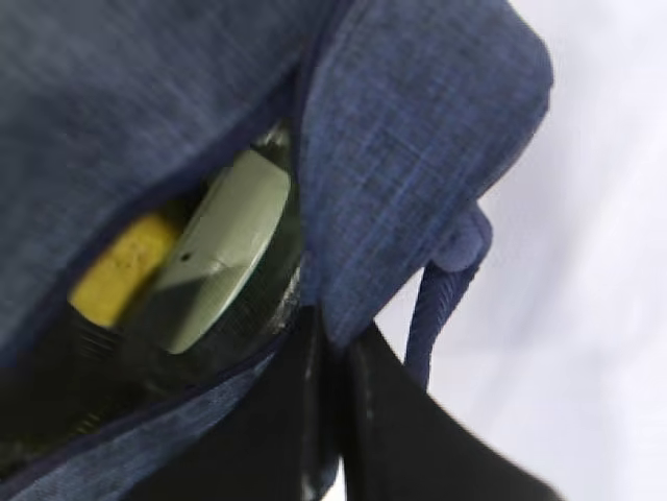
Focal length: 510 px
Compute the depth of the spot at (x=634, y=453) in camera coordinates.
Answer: 0.330 meters or so.
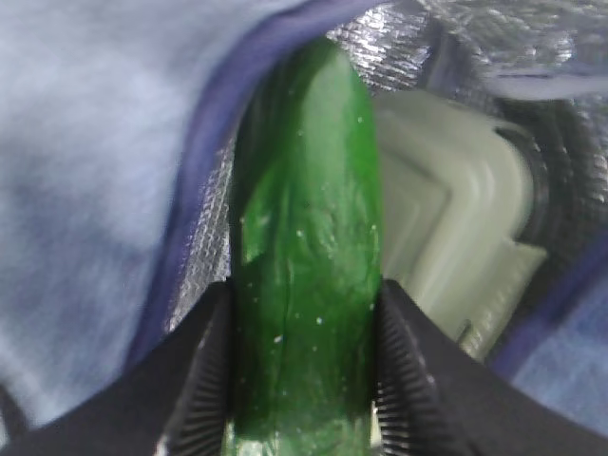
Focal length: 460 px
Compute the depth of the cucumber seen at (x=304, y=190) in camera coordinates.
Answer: 0.094 meters or so.
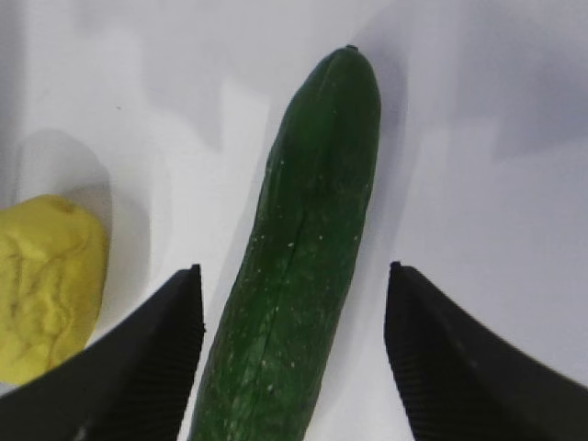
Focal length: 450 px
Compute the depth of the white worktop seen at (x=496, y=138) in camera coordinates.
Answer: 0.179 meters or so.
